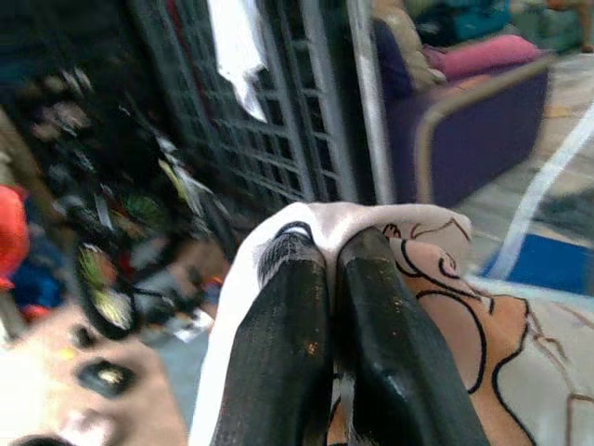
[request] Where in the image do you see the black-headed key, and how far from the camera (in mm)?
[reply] not found
